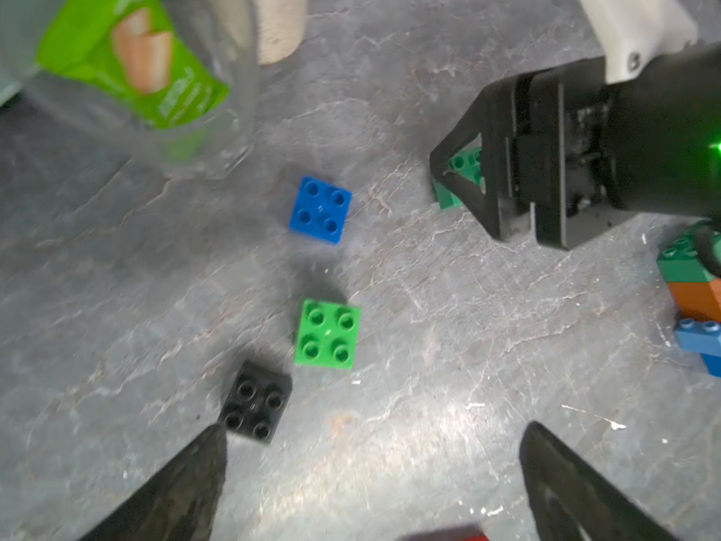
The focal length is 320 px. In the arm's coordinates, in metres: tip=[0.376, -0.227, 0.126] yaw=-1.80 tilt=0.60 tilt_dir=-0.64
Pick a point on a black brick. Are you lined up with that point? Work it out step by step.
Black brick: at (257, 401)
Where the gripper would land if lowered straight down: (332, 367)
Offset right in the picture ~ -0.038 m
Offset up in the picture ~ -0.020 m
Picture right, in the arm's axes = (cos(yaw), sin(yaw)) = (cos(-1.80), sin(-1.80)) = (-0.227, -0.974)
Picture up, in the arm's axes = (-sin(yaw), cos(yaw)) = (0.974, -0.227)
Move = offset right * picture right + offset up * picture up = -0.038 * (-0.227, -0.974) + (-0.020) * (0.974, -0.227) = (-0.011, 0.042) m
New position = tip + move = (0.376, -0.227) + (-0.011, 0.042) = (0.365, -0.185) m
Length of the move = sqrt((-0.011)**2 + 0.042**2) = 0.043 m
Lined up (within 0.02 m)? 0.043 >= 0.02, so no
